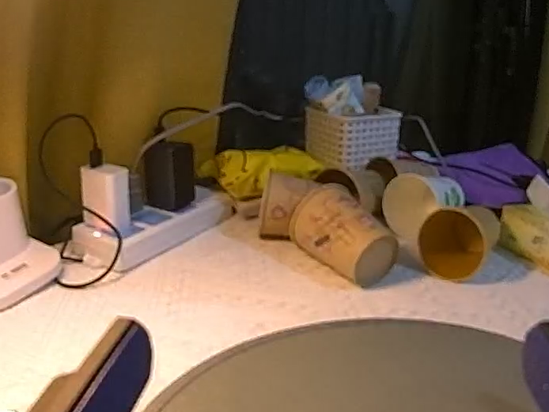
Q: Imagine showing someone this image flipped left-to-right; which object would they see farther right, the power strip located at (153,230) or the brown paper cup located at (334,230)?
A: the power strip
Q: To keep a napkin apart from the power strip located at (153,230), which side of the photo, right or left, should it be placed on?
A: right
